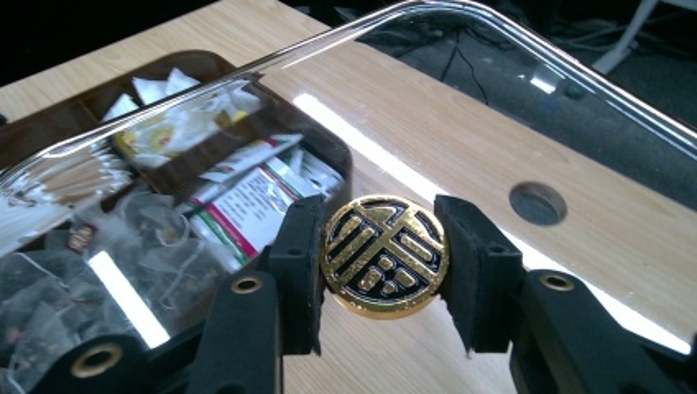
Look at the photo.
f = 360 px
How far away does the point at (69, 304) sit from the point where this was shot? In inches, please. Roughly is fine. ~8 inches
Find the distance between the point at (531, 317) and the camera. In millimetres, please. ~64 millimetres
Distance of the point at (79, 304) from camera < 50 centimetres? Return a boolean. true
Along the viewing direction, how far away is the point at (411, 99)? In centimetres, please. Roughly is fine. ~41 centimetres
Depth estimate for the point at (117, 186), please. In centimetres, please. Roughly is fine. ~27 centimetres
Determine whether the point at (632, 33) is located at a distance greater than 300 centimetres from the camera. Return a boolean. false
